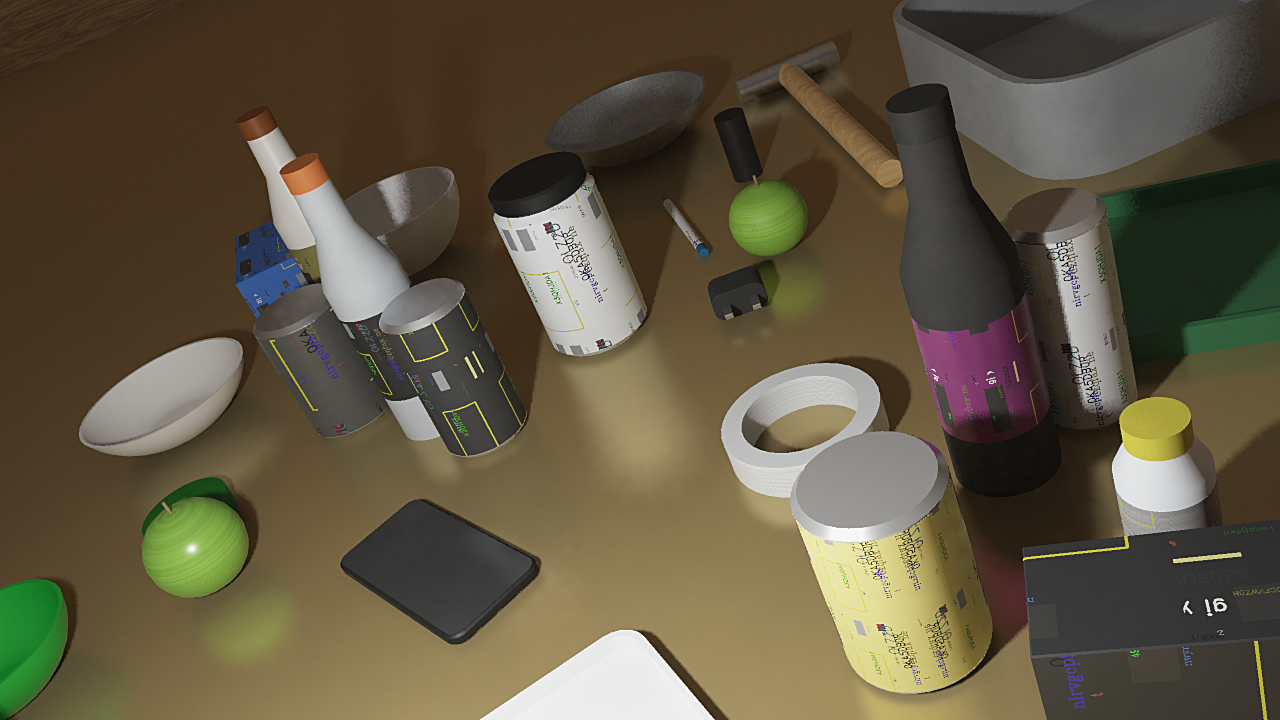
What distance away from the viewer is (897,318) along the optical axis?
0.846 metres

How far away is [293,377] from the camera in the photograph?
95.4cm

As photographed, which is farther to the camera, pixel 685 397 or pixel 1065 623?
pixel 685 397

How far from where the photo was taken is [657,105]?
1321 millimetres

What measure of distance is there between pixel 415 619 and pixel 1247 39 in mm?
717

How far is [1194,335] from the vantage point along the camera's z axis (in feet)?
2.298

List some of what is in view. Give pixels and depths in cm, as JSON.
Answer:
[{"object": "jar", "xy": [568, 253], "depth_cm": 89.9}, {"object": "pen", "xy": [686, 227], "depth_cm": 106.2}]

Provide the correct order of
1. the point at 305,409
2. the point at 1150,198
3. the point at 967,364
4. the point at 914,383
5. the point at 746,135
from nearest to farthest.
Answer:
the point at 967,364
the point at 914,383
the point at 1150,198
the point at 305,409
the point at 746,135

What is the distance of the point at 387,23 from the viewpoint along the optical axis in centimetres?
219.9

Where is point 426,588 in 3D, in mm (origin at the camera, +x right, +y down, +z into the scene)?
(-137, 146, 770)

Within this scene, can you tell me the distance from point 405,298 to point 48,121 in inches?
82.62

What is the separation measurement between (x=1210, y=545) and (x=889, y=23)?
925 mm

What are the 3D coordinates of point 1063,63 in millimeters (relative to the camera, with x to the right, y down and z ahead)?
(379, -266, 1076)

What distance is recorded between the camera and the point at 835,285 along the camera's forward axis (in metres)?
0.911

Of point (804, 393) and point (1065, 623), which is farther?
point (804, 393)

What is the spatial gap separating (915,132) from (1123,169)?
409 mm

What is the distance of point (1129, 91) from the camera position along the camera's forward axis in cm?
87.5

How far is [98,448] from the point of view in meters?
1.041
